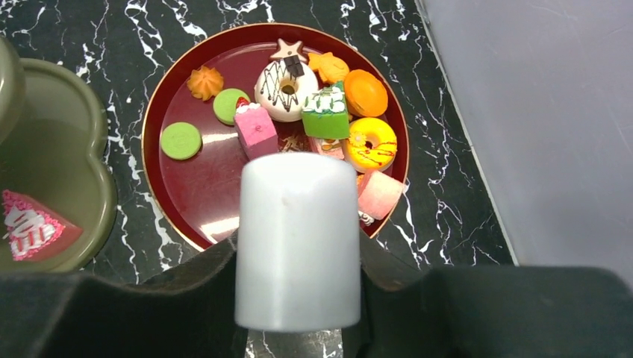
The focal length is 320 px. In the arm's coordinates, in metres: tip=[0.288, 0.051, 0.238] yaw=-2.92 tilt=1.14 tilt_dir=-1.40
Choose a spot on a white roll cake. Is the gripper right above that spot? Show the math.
White roll cake: pixel (298, 224)
Where the gripper would land: (300, 220)
Offset right in the image ≈ -0.004 m
Offset up in the image ≈ -0.008 m
Image right, in the arm's axes = (cos(yaw), sin(yaw)) = (cos(-2.92), sin(-2.92)) = (-0.976, -0.220)
Image up, in the arm's axes = (-sin(yaw), cos(yaw)) = (0.220, -0.976)
Move = offset right × image right + offset up × image up = -0.004 × (-0.976, -0.220) + (-0.008) × (0.220, -0.976) = (0.002, 0.009) m
Target = tip + move = (0.288, 0.051) + (0.002, 0.009) = (0.290, 0.060) m
Distance to move = √(0.002² + 0.009²) = 0.009 m
Lined up (within 0.02 m)? 0.009 < 0.02, so yes
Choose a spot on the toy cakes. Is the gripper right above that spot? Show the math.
Toy cakes: pixel (281, 86)
Where the gripper would land: (300, 220)
Offset right in the image ≈ -0.008 m
Offset up in the image ≈ 0.172 m
Image right, in the arm's axes = (cos(yaw), sin(yaw)) = (cos(-2.92), sin(-2.92)) = (-0.976, -0.220)
Image up, in the arm's axes = (-sin(yaw), cos(yaw)) = (0.220, -0.976)
Move = offset right × image right + offset up × image up = -0.008 × (-0.976, -0.220) + 0.172 × (0.220, -0.976) = (0.046, -0.166) m
Target = tip + move = (0.288, 0.051) + (0.046, -0.166) = (0.334, -0.115) m
Distance to move = √(0.046² + (-0.166)²) = 0.172 m
Lined up (within 0.02 m)? 0.172 ≥ 0.02, so no
